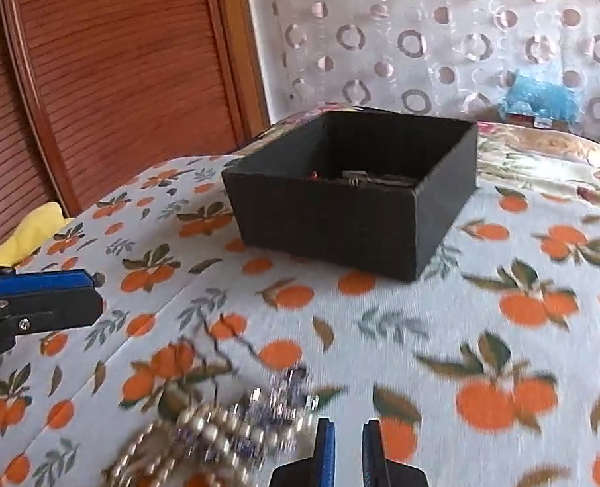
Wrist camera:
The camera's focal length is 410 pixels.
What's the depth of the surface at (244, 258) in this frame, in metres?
0.271
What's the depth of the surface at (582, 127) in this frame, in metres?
1.599
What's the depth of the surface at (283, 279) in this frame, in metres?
0.242
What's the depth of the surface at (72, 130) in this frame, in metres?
0.875
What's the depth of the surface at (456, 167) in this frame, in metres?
0.236
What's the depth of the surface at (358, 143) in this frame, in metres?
0.322
